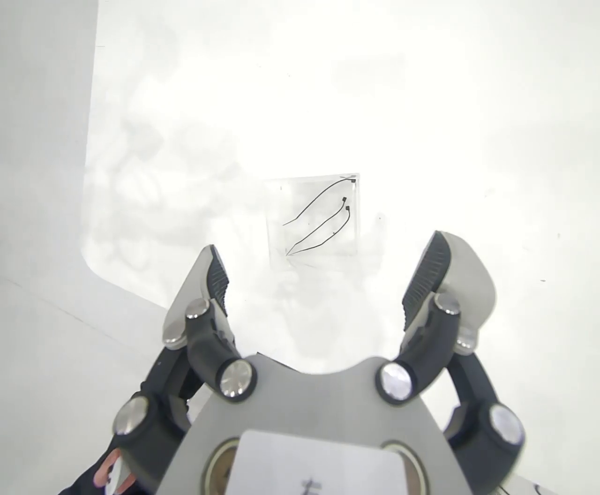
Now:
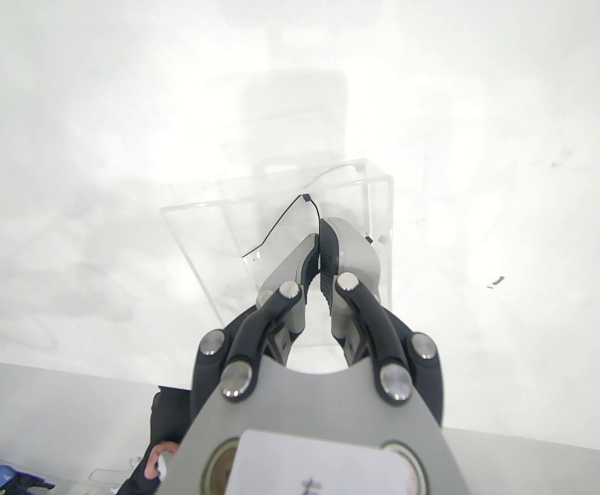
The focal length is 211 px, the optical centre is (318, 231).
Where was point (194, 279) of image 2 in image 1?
[265, 233]
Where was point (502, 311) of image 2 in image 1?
hidden
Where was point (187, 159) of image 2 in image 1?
[293, 162]
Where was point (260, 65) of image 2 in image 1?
[342, 130]
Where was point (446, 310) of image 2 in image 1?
hidden
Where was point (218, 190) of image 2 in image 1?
[302, 180]
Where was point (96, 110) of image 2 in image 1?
[260, 134]
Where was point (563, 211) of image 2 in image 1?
[490, 227]
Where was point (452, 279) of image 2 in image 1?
hidden
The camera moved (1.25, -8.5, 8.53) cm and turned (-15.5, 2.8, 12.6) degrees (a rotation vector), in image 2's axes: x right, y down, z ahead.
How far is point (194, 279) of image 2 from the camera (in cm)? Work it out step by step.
Match in image 1: (265, 233)
Lens distortion: small
With the camera's turn undone = (265, 233) rotated by (15.5, -2.8, -12.6) degrees = (248, 188)
Disparity in y = 188 - 279 = -91 px
Pixels from centre = 188 - 231 = -43 px
Depth = (focal length * move down - pixels from centre * move ahead) / disparity = (211 * (-8.5) - (-43) * 8.53) / (-91) = (-1793.5 - (-366.79)) / (-91) = -1426.71 / (-91) = 15.7 cm
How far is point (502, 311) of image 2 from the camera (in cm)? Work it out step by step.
Match in image 1: hidden, so can't triangulate
Estimated depth ~ 15.6 cm
